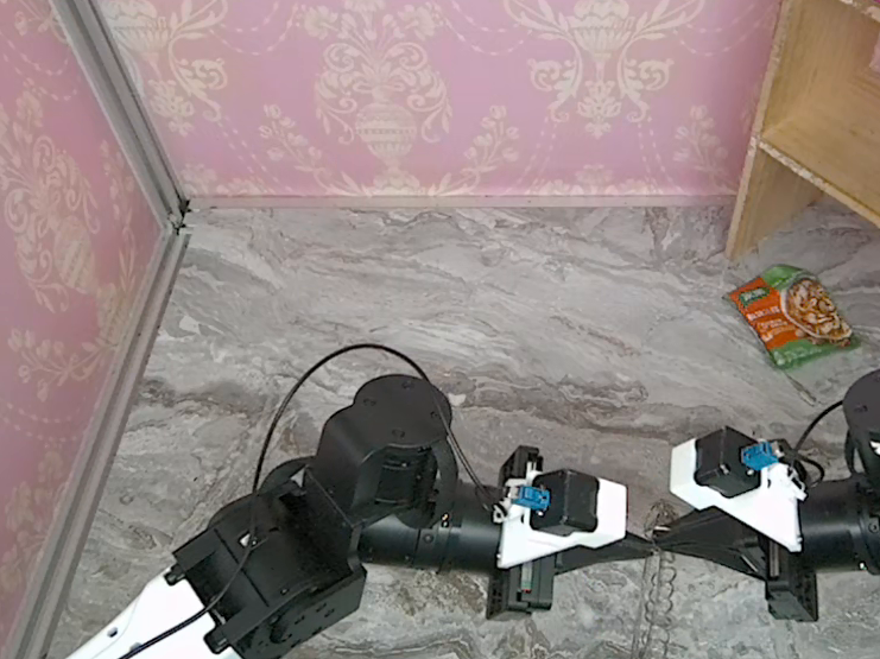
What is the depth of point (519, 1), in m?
1.037
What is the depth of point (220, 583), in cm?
47.3
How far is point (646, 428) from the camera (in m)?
1.007
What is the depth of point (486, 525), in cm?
53.8
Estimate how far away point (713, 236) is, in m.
1.197
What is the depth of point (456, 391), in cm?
104.1
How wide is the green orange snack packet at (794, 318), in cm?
12.7
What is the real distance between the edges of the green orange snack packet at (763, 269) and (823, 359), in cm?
14.4
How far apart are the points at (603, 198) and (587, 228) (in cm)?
8.2
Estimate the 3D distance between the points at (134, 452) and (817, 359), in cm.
79.8
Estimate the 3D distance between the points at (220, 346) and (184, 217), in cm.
27.9
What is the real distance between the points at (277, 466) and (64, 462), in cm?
63.8
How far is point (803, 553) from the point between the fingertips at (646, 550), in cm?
10.3
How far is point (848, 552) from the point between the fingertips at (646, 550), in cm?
13.0
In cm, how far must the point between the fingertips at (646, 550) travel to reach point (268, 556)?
24.4
